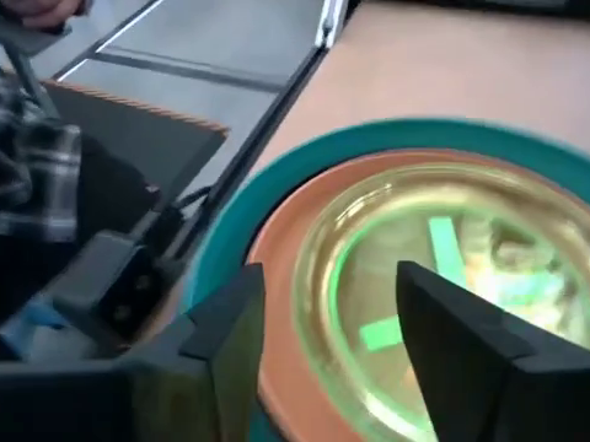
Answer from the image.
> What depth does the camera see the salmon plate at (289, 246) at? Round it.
20 cm
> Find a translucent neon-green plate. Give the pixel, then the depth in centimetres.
(473, 264), 20 cm
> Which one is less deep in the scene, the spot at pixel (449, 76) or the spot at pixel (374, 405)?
The spot at pixel (374, 405)
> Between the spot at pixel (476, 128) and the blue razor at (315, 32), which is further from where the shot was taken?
Blue razor not found
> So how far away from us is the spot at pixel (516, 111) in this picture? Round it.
31 cm
